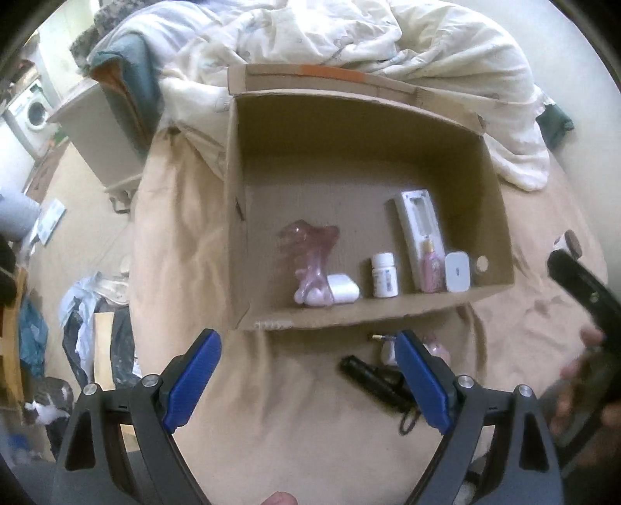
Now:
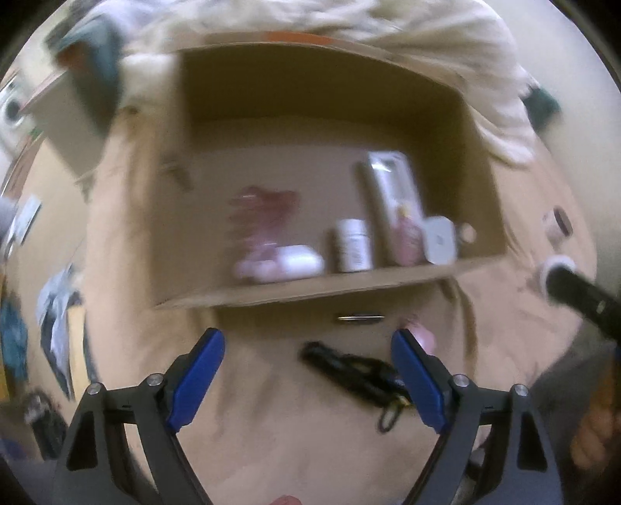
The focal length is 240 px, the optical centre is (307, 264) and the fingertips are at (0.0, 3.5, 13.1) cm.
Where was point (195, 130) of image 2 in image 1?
[244, 165]
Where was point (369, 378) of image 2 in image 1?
[393, 387]
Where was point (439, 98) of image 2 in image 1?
[459, 141]
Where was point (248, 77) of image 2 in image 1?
[295, 121]
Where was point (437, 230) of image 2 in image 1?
[457, 263]
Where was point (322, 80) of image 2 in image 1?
[361, 126]
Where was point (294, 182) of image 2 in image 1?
[335, 218]
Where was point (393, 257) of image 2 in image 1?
[419, 286]
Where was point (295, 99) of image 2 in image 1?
[336, 141]
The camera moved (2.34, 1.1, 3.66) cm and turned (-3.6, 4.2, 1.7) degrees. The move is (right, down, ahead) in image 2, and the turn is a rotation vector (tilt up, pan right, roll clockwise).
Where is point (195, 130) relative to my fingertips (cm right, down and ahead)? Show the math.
Match in image 1: (244, 165)
Lens distortion: too large to triangulate
Depth by eye ≈ 19.8 cm
Right of the camera ≈ -11.6 cm
Down from the camera ≈ -13.8 cm
Offset = (right, down, depth) - fingertips = (-11.6, -13.8, 19.8) - (0.0, 3.5, 13.1) = (-11.6, -17.3, 6.7) cm
Would closing now pinch that exact spot? no
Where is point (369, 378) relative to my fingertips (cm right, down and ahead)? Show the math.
Match in image 1: (393, 387)
Lens distortion: too large to triangulate
Depth by eye ≈ 18.4 cm
Right of the camera ≈ 5.3 cm
Down from the camera ≈ 9.7 cm
Offset = (right, down, depth) - fingertips = (5.3, 9.7, 18.4) - (0.0, 3.5, 13.1) = (5.3, 6.2, 5.3) cm
Would closing now pinch that exact spot? no
